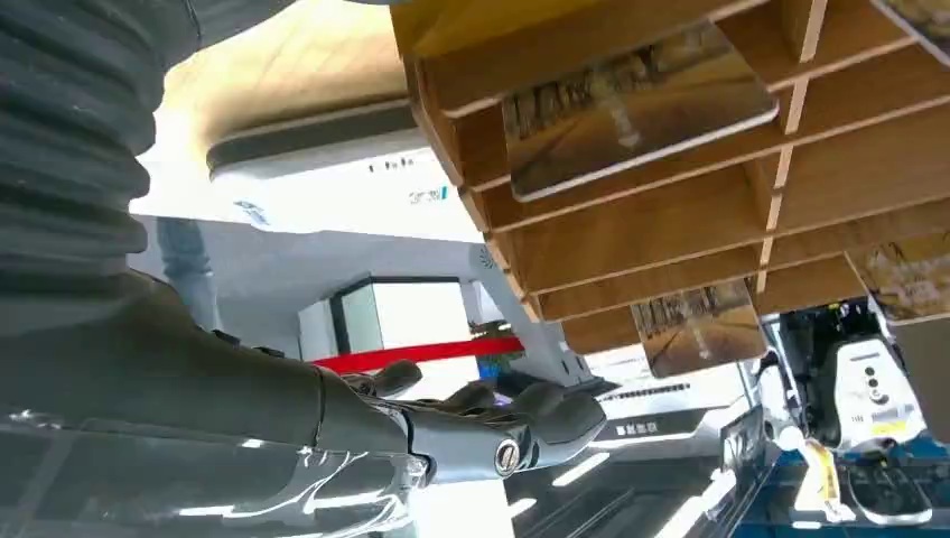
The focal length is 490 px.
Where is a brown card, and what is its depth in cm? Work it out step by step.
Pixel: (697, 324)
Edge pixels: (642, 341), (757, 316)
Apparent size = √((757 − 642)² + (341 − 316)²) = 118 px
True size ≈ 5.4 cm
Distance = focal length × true size ÷ apparent size = 490 × 5.4 ÷ 118 = 22.4 cm
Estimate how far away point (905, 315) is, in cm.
18.3
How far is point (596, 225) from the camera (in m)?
0.213
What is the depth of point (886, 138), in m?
0.187
